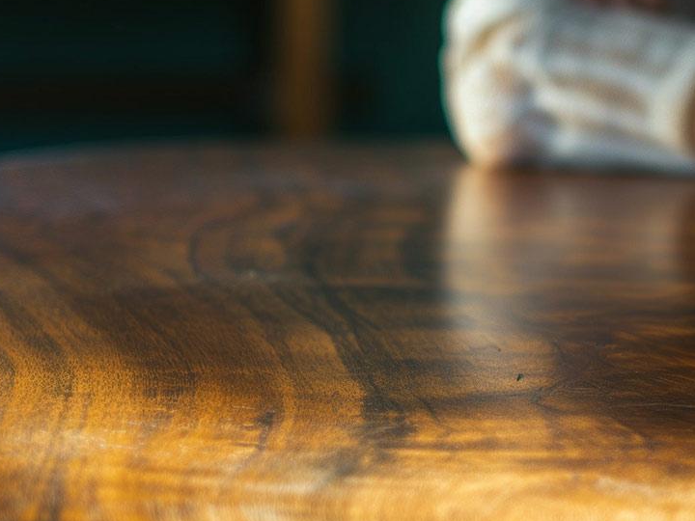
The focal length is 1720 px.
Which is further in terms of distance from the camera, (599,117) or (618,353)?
(599,117)

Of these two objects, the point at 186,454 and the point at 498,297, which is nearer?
the point at 186,454

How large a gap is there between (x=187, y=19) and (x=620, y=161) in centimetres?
130

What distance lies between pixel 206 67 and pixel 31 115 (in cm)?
22

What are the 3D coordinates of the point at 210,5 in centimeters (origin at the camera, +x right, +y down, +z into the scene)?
(-17, -32, 217)

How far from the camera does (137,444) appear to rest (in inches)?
14.4

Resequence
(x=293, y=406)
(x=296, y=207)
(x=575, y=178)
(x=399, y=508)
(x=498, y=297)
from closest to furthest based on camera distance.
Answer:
1. (x=399, y=508)
2. (x=293, y=406)
3. (x=498, y=297)
4. (x=296, y=207)
5. (x=575, y=178)

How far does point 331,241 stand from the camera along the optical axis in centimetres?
64

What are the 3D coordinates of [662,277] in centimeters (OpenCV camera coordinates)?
(11, 1, 58)

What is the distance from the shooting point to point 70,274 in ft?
1.86

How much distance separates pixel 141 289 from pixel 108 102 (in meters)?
1.44

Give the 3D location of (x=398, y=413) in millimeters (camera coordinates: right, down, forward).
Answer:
(12, 35, 393)

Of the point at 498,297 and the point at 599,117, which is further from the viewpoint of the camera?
the point at 599,117

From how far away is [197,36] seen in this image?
2180 millimetres

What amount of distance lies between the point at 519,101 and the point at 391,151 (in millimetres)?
79

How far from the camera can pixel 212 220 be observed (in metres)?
0.69

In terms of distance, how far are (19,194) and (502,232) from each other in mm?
212

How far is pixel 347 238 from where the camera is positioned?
0.65 meters

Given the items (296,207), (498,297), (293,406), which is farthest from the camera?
(296,207)

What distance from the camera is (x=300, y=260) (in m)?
0.59

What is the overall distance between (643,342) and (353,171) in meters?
0.39

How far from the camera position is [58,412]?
1.28 feet

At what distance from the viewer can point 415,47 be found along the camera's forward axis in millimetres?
2274
